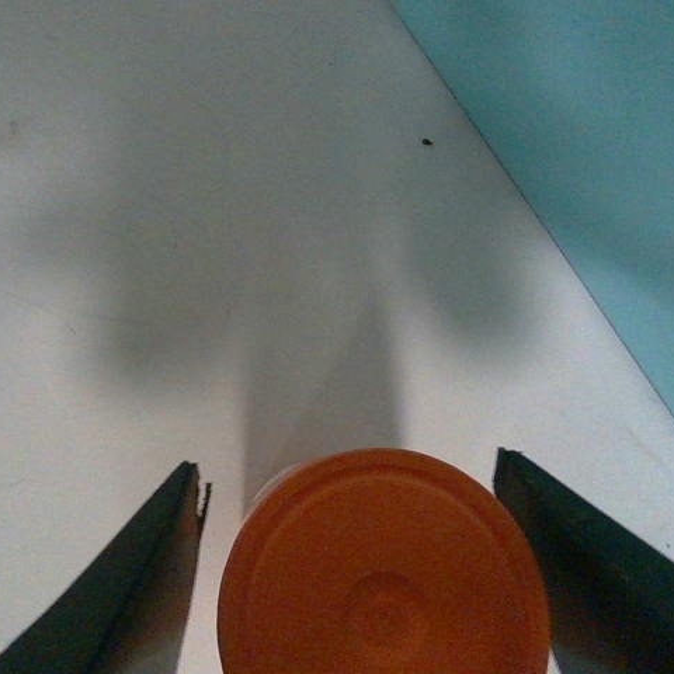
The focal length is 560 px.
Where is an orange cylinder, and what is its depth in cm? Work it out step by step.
Location: (384, 567)
Edges: (228, 561), (535, 561)
Apparent span = 535 − 228 = 307 px
True span ≈ 4.3 cm
Depth = focal length × true span / apparent span = 560 × 4.3 / 307 = 7.8 cm
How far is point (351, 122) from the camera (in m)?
0.18
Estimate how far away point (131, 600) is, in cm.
7.5
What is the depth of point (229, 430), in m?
0.15
